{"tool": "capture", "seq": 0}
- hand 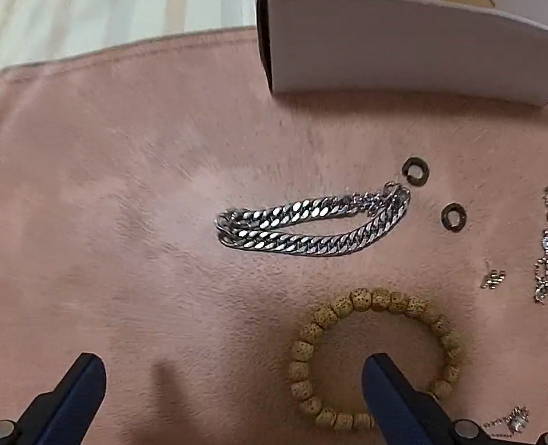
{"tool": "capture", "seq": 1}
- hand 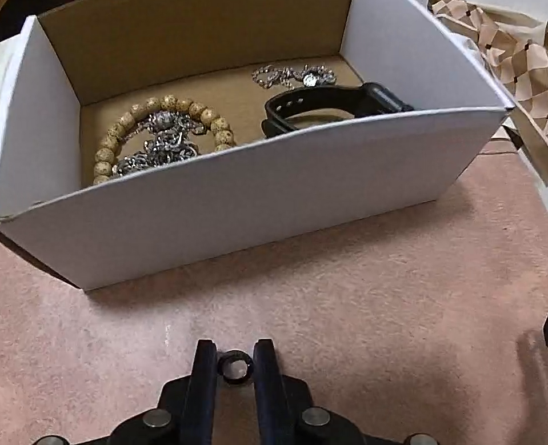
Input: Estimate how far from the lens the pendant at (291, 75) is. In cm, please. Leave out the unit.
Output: 20.0
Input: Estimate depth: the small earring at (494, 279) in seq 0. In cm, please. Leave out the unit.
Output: 15.4
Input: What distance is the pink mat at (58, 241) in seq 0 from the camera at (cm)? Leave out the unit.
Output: 15.8
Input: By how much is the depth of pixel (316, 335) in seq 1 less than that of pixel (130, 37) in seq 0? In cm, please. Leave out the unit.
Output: 4.5
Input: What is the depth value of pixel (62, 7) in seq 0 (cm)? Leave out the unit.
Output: 18.8
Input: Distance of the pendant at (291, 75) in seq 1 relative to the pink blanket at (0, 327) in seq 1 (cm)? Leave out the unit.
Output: 20.9
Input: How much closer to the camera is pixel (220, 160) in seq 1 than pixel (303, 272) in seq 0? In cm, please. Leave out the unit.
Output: 6.9
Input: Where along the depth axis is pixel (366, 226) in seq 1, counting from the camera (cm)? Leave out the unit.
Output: 16.0
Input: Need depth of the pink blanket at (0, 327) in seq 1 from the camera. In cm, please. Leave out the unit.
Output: 12.2
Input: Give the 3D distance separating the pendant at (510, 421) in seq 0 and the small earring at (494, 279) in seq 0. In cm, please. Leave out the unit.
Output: 8.3
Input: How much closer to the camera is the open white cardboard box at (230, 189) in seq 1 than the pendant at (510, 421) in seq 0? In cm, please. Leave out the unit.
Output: 3.8
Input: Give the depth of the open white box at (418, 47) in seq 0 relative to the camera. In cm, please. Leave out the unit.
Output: 12.7
